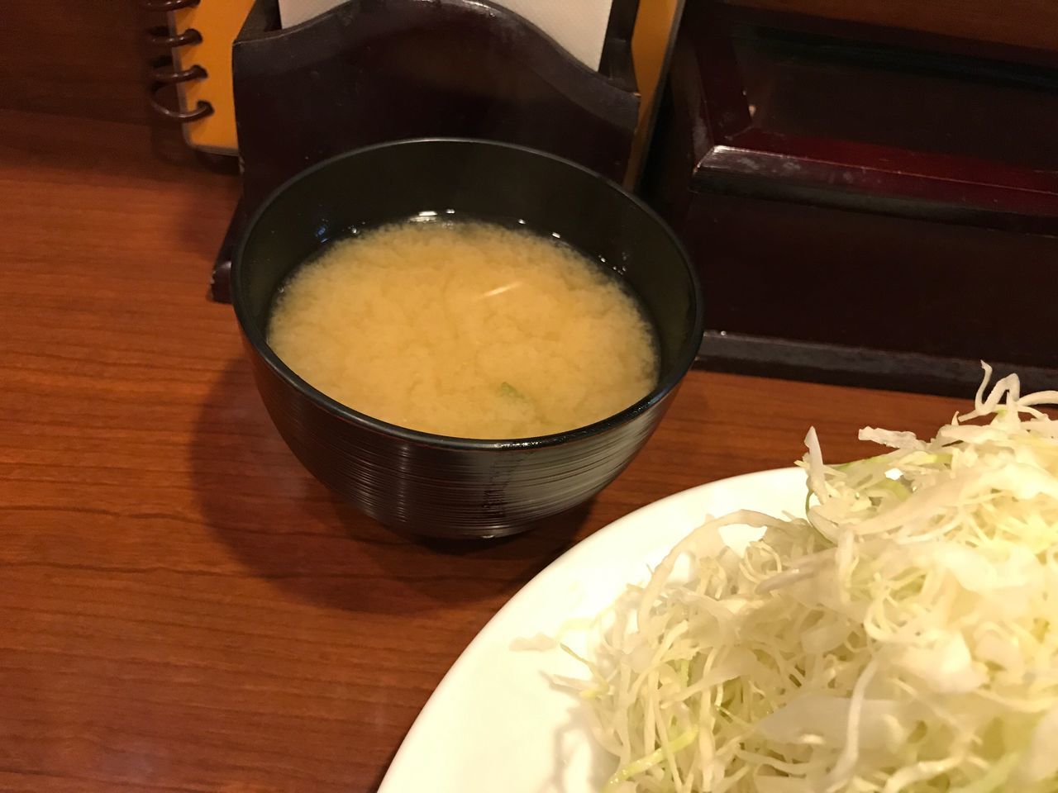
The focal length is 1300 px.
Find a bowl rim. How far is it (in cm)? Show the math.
Pixel: (453, 440)
Edge pixels: (234, 297), (698, 342)
Span in pixels = √((698 - 234)² + (342 - 297)²) = 466 px
Real span ≈ 10.8 cm
Distance = focal length · real span / span in pixels = 1300 · 10.8 / 466 = 30.1 cm
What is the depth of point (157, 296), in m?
0.413
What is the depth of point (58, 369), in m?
0.381
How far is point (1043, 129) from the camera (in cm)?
42.4
